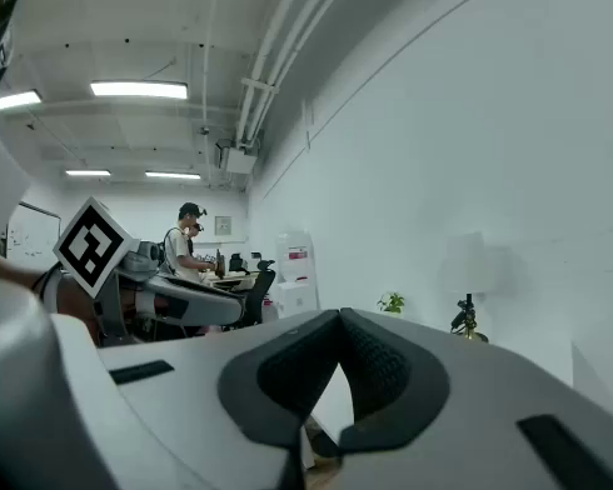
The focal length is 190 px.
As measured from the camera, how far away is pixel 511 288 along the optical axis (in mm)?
403

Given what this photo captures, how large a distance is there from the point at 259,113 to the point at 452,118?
2378mm

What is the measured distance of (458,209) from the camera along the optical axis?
56.4 centimetres

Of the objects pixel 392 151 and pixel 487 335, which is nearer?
pixel 487 335

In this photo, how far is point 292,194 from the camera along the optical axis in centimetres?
223.8

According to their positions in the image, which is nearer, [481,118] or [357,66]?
[481,118]

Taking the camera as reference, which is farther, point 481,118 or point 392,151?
point 392,151

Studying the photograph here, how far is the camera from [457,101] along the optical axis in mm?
473

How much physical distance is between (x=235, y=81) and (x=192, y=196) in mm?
4061

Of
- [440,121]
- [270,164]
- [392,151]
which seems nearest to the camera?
[440,121]

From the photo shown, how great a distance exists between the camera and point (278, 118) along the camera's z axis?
2762 mm

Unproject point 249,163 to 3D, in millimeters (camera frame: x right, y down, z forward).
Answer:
(-1268, -1709, 3815)

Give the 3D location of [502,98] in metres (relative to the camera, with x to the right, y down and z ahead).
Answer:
(0.667, -0.499, 0.311)

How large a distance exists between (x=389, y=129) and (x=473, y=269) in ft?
2.717

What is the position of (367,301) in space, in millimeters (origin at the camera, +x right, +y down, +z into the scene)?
(358, 356, 1105)

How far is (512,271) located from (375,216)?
2.325 feet

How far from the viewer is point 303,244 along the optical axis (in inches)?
69.61

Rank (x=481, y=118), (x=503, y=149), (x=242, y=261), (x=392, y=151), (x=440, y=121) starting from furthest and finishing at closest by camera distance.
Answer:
(x=242, y=261)
(x=392, y=151)
(x=440, y=121)
(x=481, y=118)
(x=503, y=149)

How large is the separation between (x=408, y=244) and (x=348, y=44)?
1819 mm

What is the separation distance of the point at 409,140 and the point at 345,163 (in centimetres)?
54.9

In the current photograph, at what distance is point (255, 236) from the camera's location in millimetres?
4608

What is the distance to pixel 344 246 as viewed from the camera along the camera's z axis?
1.294 m

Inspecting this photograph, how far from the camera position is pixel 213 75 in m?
2.221
